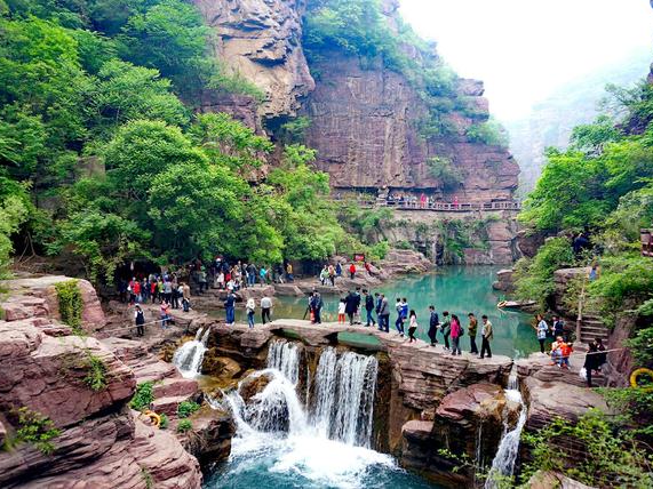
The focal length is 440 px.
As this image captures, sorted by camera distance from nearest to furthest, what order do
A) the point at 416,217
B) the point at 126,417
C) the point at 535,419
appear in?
the point at 126,417
the point at 535,419
the point at 416,217

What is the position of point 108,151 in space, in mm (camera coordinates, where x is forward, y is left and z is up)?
(20034, 10012, 4272)

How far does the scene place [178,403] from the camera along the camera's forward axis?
12408 millimetres

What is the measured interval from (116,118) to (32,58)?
4408 mm

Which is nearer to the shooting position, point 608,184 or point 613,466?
point 613,466

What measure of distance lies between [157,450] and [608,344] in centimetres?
1148

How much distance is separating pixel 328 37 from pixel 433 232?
2285 cm

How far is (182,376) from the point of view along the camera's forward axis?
1407cm

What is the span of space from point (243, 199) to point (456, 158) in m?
34.3

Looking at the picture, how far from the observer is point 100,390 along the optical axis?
26.3ft

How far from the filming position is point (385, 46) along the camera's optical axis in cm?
4857

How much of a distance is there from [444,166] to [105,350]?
46.5 meters

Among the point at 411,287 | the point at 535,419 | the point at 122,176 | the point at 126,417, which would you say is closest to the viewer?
the point at 126,417

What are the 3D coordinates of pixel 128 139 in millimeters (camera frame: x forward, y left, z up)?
(20175, 9119, 4822)

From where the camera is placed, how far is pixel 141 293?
778 inches

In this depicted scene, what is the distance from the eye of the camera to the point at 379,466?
12.5 m

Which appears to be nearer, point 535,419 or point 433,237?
point 535,419

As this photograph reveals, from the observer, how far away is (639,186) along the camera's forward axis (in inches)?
804

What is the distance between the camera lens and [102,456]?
7.85 meters

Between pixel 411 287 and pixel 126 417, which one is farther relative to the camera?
pixel 411 287

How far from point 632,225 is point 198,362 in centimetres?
1611

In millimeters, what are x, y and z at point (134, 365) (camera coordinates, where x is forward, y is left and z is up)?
(13542, 5941, -3727)

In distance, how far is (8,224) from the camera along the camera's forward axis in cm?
1329
